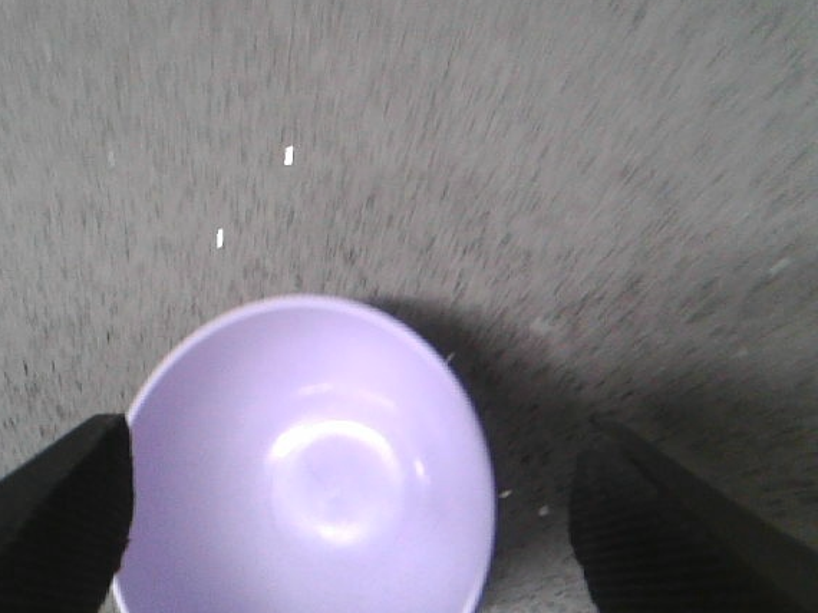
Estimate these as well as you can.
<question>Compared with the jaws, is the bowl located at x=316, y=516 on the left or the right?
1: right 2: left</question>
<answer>2</answer>
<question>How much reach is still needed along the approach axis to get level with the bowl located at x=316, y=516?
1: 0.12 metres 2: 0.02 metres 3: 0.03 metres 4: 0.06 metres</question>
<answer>1</answer>
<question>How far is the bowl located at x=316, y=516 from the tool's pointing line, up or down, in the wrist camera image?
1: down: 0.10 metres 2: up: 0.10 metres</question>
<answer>1</answer>
